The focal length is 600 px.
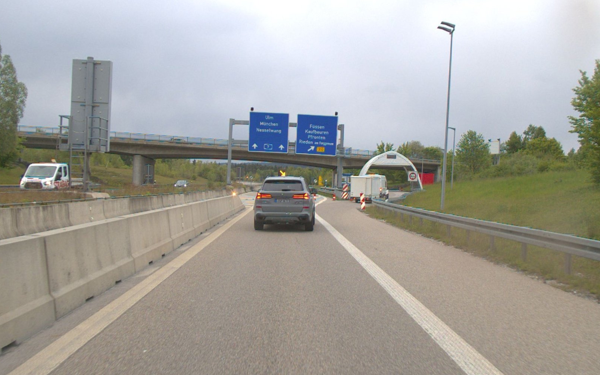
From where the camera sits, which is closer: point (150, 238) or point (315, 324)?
point (315, 324)

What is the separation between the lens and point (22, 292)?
5.81 metres

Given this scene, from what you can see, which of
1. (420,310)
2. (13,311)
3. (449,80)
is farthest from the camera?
(449,80)

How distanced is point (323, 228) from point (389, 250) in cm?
731

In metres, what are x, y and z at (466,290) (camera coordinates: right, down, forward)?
(2.48, 1.47, 8.98)

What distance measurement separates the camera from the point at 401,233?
2017 cm

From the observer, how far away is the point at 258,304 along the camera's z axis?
25.4ft

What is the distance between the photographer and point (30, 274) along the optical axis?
6006mm

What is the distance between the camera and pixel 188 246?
1480 cm

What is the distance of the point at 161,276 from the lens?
392 inches

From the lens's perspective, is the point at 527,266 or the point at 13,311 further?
the point at 527,266

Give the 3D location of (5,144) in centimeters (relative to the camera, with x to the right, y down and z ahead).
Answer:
(-3279, -455, 6687)

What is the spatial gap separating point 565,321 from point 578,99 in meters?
25.0

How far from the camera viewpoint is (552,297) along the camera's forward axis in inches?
339

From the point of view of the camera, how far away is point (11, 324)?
542cm

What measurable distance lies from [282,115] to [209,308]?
7262 centimetres

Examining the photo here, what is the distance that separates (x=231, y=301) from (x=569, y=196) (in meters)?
23.8

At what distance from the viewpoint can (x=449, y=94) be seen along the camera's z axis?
34.8 meters

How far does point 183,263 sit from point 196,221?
19.7 feet

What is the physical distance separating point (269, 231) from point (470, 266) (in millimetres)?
9004

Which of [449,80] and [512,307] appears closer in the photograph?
[512,307]

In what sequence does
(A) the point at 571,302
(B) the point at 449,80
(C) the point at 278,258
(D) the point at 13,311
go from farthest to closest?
1. (B) the point at 449,80
2. (C) the point at 278,258
3. (A) the point at 571,302
4. (D) the point at 13,311

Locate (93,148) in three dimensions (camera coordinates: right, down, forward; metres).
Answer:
(-7.31, -1.31, 21.23)
